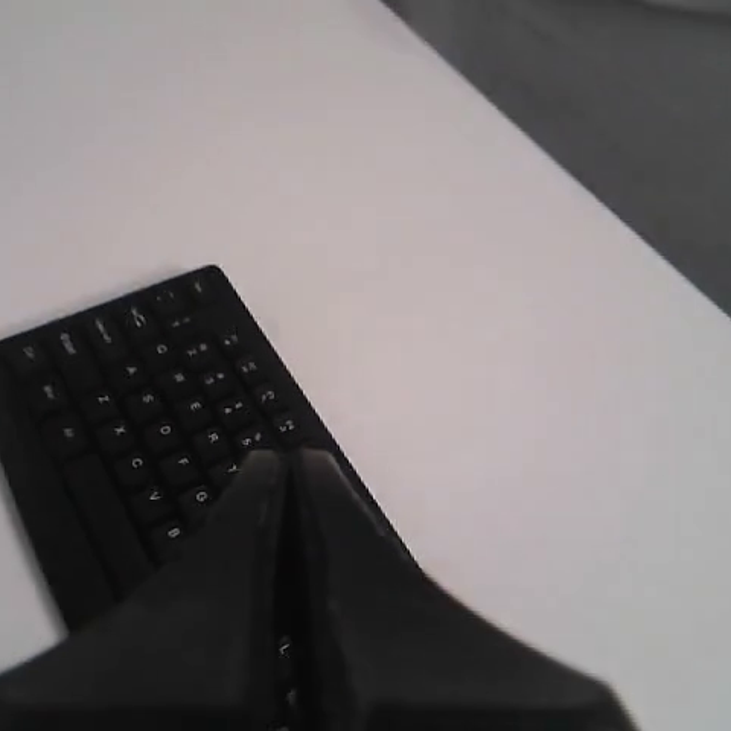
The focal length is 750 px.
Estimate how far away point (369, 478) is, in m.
0.396
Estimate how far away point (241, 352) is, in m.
0.399
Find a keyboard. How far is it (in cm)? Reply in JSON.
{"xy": [128, 407], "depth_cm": 37.0}
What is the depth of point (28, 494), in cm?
34.4
